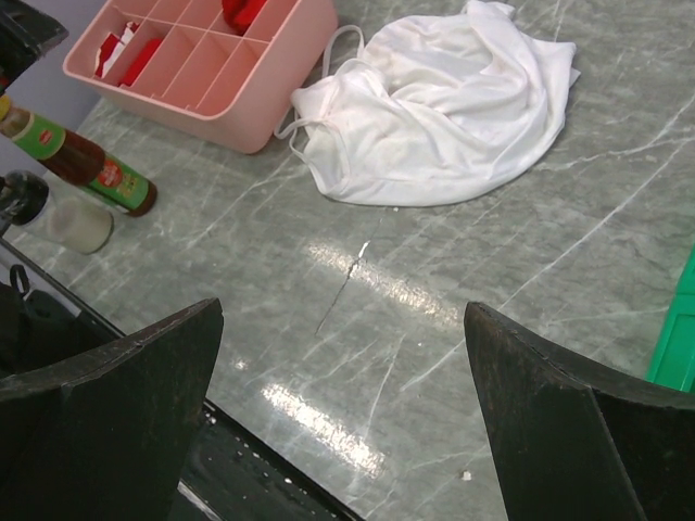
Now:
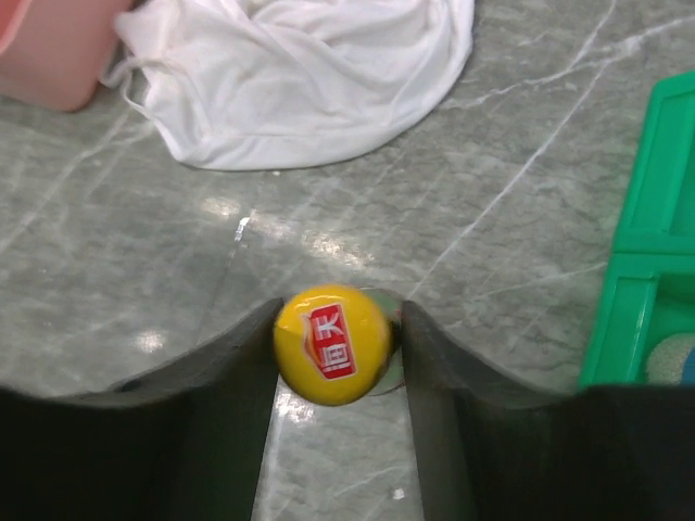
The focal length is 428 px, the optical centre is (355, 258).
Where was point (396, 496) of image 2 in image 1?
[464, 477]
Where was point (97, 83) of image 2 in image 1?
[271, 135]
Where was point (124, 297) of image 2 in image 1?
[269, 290]
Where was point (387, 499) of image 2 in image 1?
[456, 479]
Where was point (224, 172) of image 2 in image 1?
[355, 205]
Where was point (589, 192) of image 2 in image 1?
[660, 246]
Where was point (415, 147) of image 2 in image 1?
[509, 198]
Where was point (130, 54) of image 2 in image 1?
[298, 117]
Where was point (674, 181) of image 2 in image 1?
out of view
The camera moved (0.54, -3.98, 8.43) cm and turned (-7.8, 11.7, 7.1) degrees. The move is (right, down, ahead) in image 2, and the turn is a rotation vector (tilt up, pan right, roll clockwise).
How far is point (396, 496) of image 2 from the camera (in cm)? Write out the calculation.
In image 1: (464, 477)
Lens distortion: small
Without the rotation = (464, 477) rotated by (7.8, -11.7, -7.1) degrees = (391, 394)
Parallax in y = 394 − 496 = -102 px
Pixels from centre = 394 − 258 = 136 px
Depth = (focal length × move down − pixels from centre × move ahead) ÷ parallax = (428 × (-3.98) − 136 × 8.43) ÷ (-102) = (-1703.44 − 1146.48) ÷ (-102) = -2849.92 ÷ (-102) = 27.9 cm
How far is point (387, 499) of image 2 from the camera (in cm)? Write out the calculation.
In image 1: (456, 479)
Lens distortion: small
Without the rotation = (456, 479) rotated by (7.8, -11.7, -7.1) degrees = (385, 397)
Parallax in y = 397 − 499 = -102 px
Pixels from centre = 397 − 258 = 139 px
Depth = (focal length × move down − pixels from centre × move ahead) ÷ parallax = (428 × (-3.98) − 139 × 8.43) ÷ (-102) = (-1703.44 − 1171.77) ÷ (-102) = -2875.21 ÷ (-102) = 28.2 cm
